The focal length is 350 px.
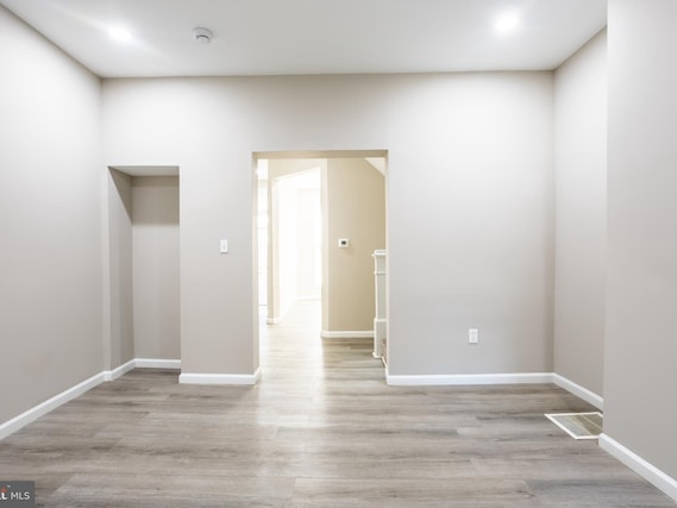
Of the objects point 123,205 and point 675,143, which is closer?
point 675,143

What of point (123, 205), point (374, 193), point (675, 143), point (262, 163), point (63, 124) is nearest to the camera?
point (675, 143)

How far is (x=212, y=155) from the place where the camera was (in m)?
3.04

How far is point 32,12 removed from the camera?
223 centimetres

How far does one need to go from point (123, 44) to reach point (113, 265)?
72.1 inches

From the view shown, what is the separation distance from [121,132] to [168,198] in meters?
0.68

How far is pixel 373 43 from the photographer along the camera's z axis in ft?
8.48

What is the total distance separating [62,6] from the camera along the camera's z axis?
219 cm

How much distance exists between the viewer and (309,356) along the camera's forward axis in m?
3.88

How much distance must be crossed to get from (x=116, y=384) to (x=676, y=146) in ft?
13.6

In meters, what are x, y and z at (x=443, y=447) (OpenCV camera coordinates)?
(0.62, 1.15, 2.08)

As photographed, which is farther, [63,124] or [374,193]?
[374,193]

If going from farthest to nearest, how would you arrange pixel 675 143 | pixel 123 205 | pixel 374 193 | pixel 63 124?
pixel 374 193 → pixel 123 205 → pixel 63 124 → pixel 675 143

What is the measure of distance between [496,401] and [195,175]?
3108 mm

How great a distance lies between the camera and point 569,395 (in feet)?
9.22

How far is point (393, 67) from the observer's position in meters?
2.91

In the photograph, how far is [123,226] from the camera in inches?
129

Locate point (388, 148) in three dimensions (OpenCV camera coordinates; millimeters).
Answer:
(432, -921, 3033)

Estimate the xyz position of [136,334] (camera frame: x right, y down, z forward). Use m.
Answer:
(-2.03, 0.81, 3.45)

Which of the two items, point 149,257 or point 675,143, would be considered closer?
point 675,143

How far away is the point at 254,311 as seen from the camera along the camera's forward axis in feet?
10.2

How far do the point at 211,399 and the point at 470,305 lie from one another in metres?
2.30

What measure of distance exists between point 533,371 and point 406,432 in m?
1.52
